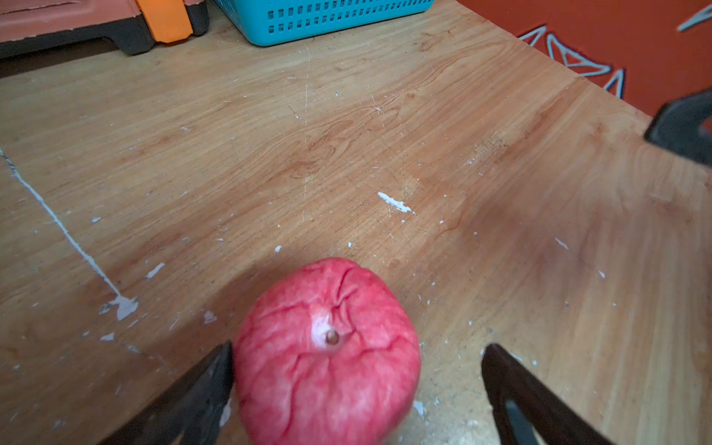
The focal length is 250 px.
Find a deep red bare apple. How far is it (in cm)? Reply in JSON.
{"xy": [327, 353], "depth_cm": 8.6}
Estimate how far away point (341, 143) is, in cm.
21.6
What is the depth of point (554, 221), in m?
0.21
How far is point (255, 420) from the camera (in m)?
0.07
